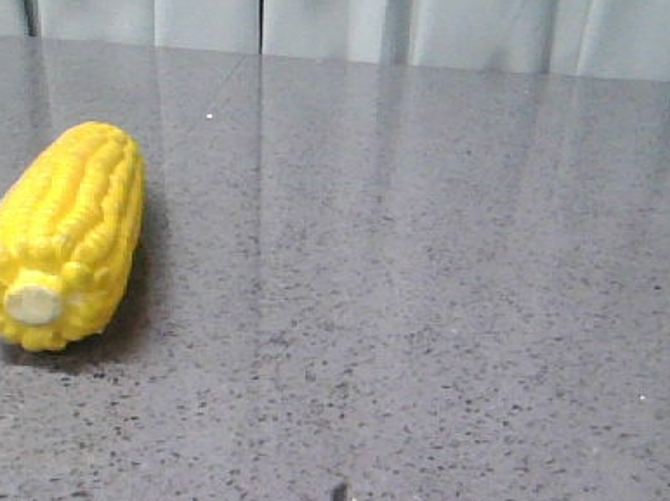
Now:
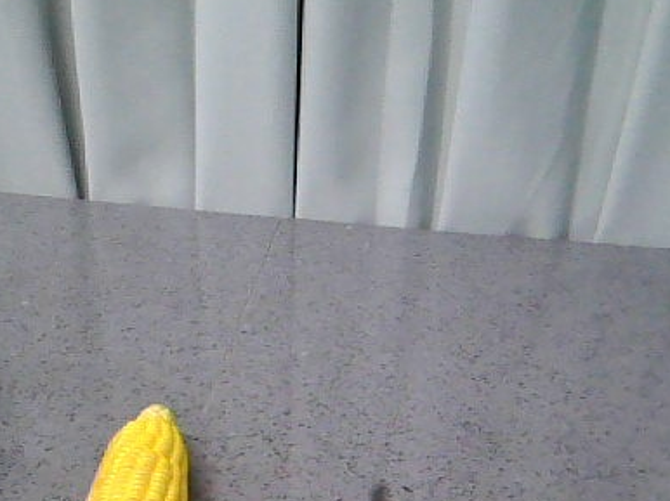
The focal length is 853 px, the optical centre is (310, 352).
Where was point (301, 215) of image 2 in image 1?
[268, 52]
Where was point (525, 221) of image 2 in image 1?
[503, 54]
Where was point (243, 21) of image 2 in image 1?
out of view
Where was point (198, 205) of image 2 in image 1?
[158, 41]
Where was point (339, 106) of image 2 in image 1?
out of view
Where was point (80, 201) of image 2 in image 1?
[32, 38]
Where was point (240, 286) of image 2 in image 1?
[203, 93]
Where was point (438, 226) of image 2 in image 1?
[413, 61]
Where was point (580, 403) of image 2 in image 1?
[571, 169]
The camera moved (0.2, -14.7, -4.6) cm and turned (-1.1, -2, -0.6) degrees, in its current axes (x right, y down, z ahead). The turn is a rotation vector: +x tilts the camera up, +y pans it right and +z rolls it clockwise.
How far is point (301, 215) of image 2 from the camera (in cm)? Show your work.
In image 1: (268, 52)
Lens distortion: small
With the camera's turn undone = (268, 52) rotated by (1.1, 2, 0.6) degrees = (301, 34)
Parallax in y = 34 - 215 = -181 px
Pixels from centre = 34 - 352 = -318 px
Depth = (focal length * move down - pixels from centre * move ahead) / parallax = (853 * (-14.7) - (-318) * (-4.6)) / (-181) = (-12539.1 - 1462.8) / (-181) = -14001.9 / (-181) = 77.4 cm
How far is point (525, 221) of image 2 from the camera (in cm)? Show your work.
In image 1: (503, 54)
Lens distortion: small
With the camera's turn undone = (503, 54) rotated by (1.1, 2, 0.6) degrees = (539, 35)
Parallax in y = 35 - 221 = -186 px
Pixels from centre = 35 - 352 = -317 px
Depth = (focal length * move down - pixels from centre * move ahead) / parallax = (853 * (-14.7) - (-317) * (-4.6)) / (-186) = (-12539.1 - 1458.2) / (-186) = -13997.3 / (-186) = 75.3 cm
